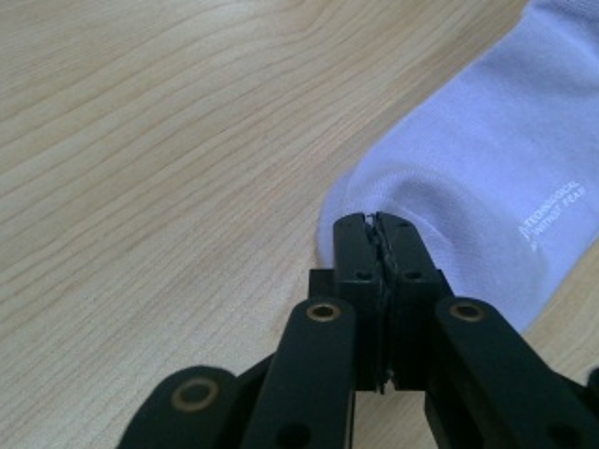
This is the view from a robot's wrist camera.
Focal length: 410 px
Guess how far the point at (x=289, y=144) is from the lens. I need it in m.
0.163 metres

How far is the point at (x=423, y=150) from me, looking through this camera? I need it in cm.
14.8 centimetres

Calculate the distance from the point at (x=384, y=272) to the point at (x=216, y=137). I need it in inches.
4.1 inches

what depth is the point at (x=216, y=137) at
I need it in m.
0.164 metres

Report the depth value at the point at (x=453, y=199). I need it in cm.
12.9 centimetres

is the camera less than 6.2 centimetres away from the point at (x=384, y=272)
nope

